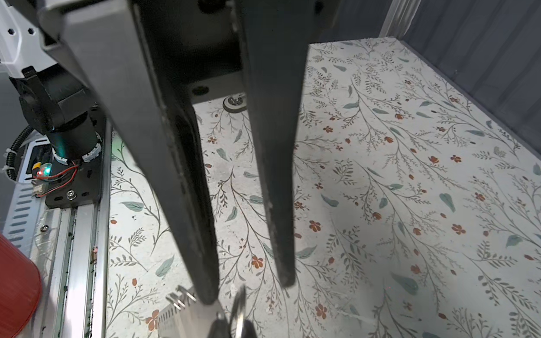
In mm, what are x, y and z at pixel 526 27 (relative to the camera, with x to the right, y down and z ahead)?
(457, -240, 596)

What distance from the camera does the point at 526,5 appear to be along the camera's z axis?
591 mm

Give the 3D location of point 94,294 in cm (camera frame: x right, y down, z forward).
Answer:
(-20.5, 13.6, 31.3)

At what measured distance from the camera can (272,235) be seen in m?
0.084

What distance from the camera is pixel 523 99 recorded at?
0.619m

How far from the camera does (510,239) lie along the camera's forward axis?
444 millimetres

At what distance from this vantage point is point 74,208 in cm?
37.6

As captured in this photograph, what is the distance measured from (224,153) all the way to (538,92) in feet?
1.894

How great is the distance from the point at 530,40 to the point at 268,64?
721mm

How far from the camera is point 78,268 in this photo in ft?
1.061

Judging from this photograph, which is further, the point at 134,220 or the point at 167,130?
the point at 134,220

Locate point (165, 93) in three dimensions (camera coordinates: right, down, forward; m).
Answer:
(-0.029, -0.019, 0.077)

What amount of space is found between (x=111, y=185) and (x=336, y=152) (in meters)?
0.360

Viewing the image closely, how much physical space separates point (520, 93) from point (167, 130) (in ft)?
2.448

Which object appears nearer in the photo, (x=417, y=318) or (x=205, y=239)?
(x=205, y=239)

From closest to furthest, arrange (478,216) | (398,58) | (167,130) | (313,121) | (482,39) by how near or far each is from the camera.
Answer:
(167,130) < (478,216) < (313,121) < (482,39) < (398,58)

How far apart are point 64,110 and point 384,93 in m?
0.580

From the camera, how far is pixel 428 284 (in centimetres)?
38.1

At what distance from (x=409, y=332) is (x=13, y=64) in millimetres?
516

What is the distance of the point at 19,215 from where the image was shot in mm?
350

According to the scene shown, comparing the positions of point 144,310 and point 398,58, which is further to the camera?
point 398,58

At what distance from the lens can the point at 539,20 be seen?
0.576 meters

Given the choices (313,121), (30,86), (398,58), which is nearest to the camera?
(30,86)
